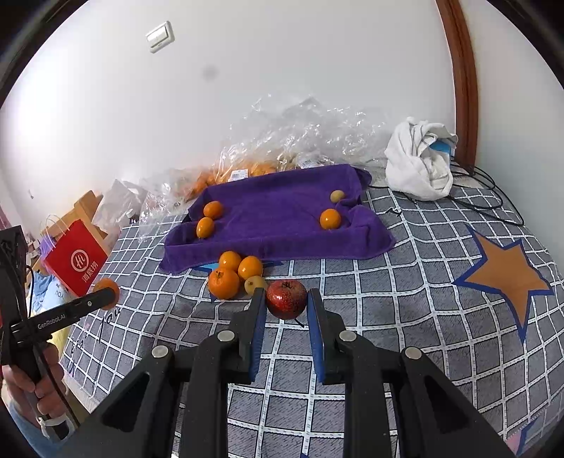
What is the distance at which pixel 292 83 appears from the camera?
0.446 meters

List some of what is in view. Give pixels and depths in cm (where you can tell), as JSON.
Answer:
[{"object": "dark red pomegranate", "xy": [286, 298], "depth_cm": 10.8}, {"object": "purple towel", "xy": [279, 215], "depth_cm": 38.3}, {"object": "red paper bag", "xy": [76, 257]}]

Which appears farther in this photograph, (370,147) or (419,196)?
(370,147)

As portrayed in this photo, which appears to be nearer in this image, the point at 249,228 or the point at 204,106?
the point at 249,228

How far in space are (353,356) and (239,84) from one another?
612mm

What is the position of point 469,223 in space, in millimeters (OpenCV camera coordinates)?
(295, -26, 260)

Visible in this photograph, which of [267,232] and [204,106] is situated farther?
[204,106]

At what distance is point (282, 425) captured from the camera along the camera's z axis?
0.142m

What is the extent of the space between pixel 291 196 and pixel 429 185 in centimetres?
25.8

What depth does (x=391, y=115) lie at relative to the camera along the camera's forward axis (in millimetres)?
460

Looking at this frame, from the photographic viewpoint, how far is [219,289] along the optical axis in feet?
0.842

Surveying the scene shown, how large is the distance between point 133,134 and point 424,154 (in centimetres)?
85.4

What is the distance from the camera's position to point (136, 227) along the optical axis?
486 mm

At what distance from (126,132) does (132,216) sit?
1.053ft

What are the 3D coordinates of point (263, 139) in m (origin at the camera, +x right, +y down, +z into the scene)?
(-0.060, -0.258, 0.517)

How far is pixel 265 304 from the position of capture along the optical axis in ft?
0.365

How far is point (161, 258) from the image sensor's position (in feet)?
1.230

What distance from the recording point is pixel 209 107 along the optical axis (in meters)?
0.501
